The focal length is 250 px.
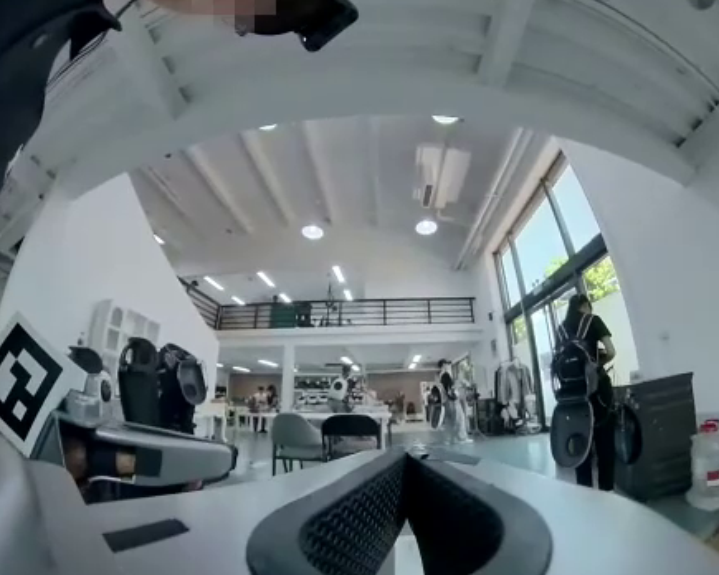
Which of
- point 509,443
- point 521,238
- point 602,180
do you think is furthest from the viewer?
point 521,238

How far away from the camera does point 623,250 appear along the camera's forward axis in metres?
1.762

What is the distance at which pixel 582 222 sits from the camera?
276.3 centimetres

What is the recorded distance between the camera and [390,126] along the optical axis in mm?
4323

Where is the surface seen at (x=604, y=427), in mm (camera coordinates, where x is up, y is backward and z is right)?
(-828, -921, 1483)

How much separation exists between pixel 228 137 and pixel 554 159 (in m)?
6.121

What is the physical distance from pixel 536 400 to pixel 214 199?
8.553 metres

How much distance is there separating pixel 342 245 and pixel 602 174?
234.41 inches

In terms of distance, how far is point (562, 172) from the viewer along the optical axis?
320.2 centimetres

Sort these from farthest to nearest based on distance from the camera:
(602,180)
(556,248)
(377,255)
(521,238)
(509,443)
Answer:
(377,255) → (521,238) → (556,248) → (509,443) → (602,180)

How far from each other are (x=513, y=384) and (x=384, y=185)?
503.3cm

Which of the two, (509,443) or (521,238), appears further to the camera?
(521,238)

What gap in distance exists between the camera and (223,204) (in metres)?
6.115

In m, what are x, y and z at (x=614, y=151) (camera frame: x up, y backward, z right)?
(1.023, -1.079, 1.639)

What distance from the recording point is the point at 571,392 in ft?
3.696

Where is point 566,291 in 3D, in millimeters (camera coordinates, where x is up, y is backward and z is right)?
(34, -3116, 3222)

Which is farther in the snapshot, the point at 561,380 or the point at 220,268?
the point at 220,268

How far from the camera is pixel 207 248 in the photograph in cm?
729.0

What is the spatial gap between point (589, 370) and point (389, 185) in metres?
5.385

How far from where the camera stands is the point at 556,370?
129.3 cm

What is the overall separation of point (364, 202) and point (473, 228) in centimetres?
274.0

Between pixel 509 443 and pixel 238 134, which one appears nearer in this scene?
pixel 509 443

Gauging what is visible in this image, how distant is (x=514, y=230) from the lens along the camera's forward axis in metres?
4.906
